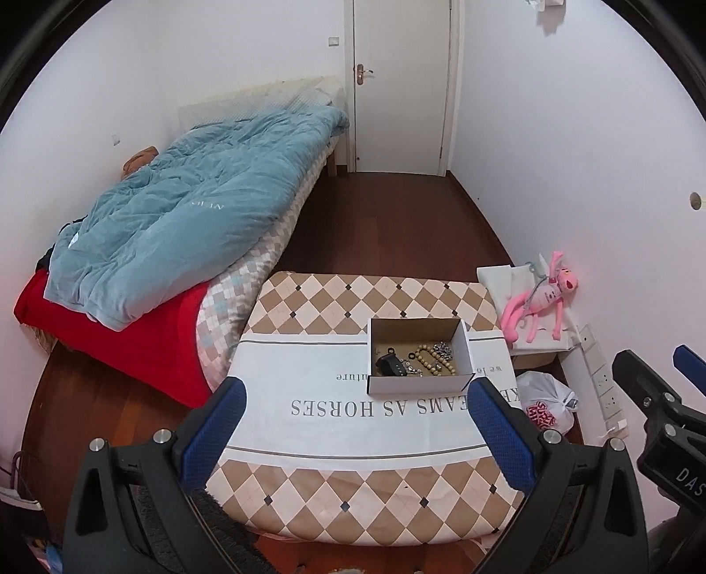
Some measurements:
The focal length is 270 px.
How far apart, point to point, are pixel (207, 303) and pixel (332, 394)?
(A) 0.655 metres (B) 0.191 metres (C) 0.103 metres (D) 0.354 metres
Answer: (D)
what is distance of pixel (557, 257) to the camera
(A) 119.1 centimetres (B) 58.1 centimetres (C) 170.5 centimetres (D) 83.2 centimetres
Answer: (D)
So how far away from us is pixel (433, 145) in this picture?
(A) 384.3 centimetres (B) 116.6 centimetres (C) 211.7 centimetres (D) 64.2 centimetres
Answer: (C)
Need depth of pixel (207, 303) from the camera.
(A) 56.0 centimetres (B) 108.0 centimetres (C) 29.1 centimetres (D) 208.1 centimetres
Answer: (A)
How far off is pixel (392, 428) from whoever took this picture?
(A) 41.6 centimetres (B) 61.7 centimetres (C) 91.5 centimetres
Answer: (A)
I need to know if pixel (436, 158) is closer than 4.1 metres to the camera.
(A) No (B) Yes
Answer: (B)
